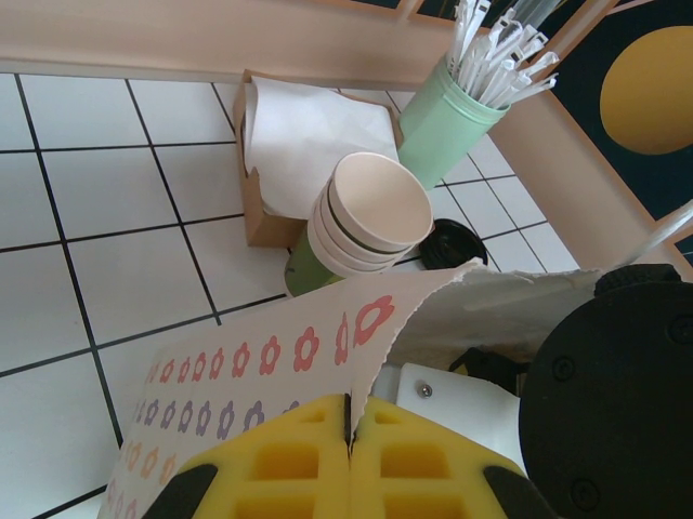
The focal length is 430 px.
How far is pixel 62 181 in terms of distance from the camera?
38.7cm

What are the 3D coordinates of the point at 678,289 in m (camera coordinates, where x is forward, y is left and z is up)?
(0.084, -0.066, -0.005)

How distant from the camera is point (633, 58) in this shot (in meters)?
0.65

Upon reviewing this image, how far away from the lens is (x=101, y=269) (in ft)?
1.19

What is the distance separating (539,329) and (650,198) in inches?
26.08

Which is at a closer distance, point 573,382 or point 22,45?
point 573,382

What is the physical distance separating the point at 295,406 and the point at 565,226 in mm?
783

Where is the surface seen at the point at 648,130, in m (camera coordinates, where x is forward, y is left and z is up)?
(0.651, -0.467, 0.203)

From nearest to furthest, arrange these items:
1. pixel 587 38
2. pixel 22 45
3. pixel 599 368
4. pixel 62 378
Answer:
pixel 599 368 < pixel 62 378 < pixel 22 45 < pixel 587 38

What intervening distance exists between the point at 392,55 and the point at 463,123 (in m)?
0.27

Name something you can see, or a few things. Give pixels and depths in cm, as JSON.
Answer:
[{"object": "flower-printed white paper bag", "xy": [261, 358], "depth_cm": 14.2}]

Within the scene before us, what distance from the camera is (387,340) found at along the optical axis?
9.1cm

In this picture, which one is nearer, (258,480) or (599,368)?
(258,480)

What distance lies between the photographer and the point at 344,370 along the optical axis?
0.324ft

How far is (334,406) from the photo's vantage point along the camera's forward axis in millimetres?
85

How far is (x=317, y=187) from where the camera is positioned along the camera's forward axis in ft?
1.54

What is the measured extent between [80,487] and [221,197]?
0.928 ft

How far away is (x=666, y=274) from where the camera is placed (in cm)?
9.4
